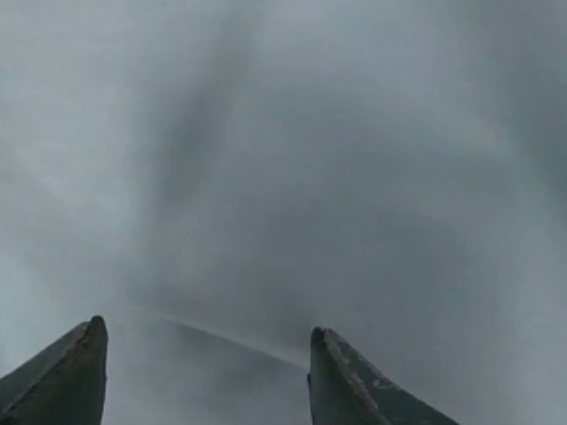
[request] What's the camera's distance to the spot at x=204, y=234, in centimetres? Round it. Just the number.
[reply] 18
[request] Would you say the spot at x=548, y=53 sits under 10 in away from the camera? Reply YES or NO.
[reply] YES
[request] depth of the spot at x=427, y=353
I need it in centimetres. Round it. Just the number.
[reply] 19
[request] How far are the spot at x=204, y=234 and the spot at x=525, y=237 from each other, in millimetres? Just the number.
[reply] 86
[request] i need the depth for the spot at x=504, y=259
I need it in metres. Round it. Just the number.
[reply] 0.19
